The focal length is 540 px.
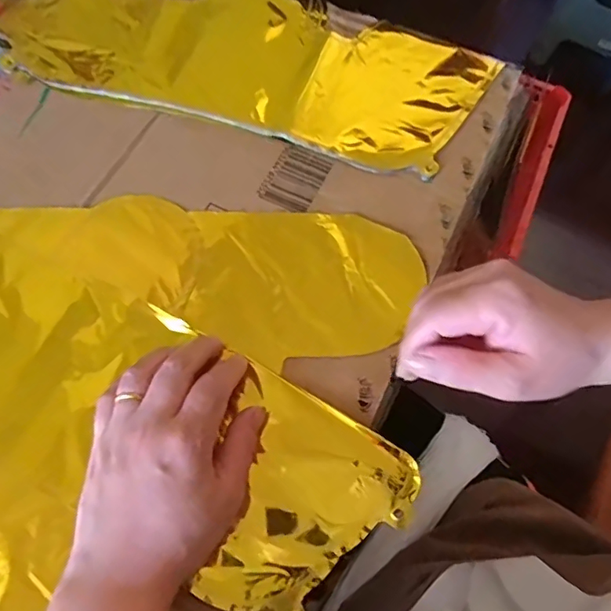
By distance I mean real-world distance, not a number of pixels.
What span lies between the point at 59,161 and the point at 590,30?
1.71 metres

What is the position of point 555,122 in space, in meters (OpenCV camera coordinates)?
(0.387, -0.281, 0.827)

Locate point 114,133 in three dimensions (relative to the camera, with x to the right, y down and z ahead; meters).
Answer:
(-0.145, -0.130, 0.422)

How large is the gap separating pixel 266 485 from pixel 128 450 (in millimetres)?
85

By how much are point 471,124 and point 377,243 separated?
0.15m

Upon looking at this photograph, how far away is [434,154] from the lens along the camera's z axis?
1.388 feet

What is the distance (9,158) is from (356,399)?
316 mm

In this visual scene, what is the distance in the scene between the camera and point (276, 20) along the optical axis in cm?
49.2

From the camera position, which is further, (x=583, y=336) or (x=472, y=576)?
(x=472, y=576)

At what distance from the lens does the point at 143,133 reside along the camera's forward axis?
16.46 inches

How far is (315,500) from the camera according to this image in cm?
31.4

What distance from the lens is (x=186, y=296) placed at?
0.36 m

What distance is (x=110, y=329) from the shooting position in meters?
0.35

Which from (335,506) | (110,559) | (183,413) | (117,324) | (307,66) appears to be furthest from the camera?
(307,66)

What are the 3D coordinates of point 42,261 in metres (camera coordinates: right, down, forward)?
(-0.174, -0.029, 0.365)

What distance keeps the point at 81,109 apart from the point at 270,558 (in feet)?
1.19

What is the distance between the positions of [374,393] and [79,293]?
20.2cm

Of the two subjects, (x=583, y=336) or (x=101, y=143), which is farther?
(x=101, y=143)

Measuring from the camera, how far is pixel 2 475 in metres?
0.31

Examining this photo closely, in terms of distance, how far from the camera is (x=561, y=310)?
27.8cm

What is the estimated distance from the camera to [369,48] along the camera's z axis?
47.1 cm

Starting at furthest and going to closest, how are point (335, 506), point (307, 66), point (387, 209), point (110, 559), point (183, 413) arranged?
point (307, 66), point (387, 209), point (335, 506), point (183, 413), point (110, 559)
